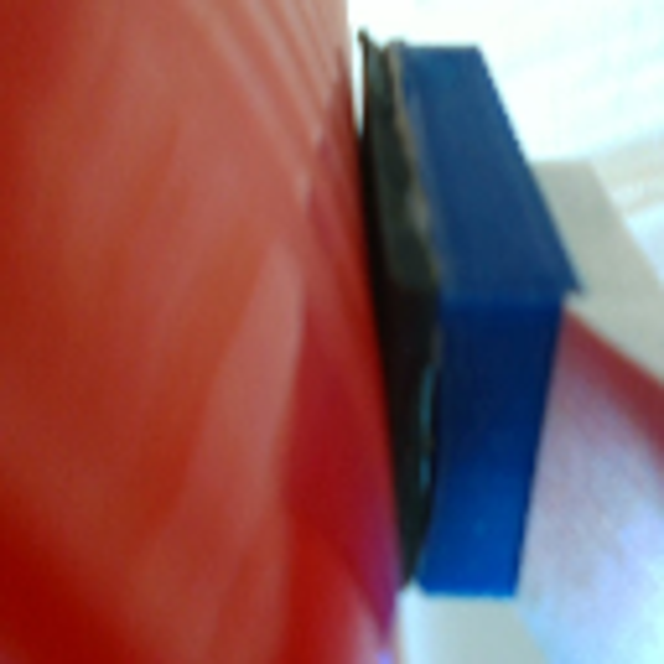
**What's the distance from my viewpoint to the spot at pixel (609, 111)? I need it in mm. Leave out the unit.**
241

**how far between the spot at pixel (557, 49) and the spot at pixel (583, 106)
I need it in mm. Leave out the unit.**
22

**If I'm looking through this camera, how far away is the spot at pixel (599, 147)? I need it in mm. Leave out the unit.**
250

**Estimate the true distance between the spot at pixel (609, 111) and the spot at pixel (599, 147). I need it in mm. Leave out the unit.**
12

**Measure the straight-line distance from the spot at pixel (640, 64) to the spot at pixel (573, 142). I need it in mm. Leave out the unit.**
30

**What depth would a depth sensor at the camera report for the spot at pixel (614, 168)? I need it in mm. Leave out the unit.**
255

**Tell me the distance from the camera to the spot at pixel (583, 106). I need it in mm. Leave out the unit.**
239

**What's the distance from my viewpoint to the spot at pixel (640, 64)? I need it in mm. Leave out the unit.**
230

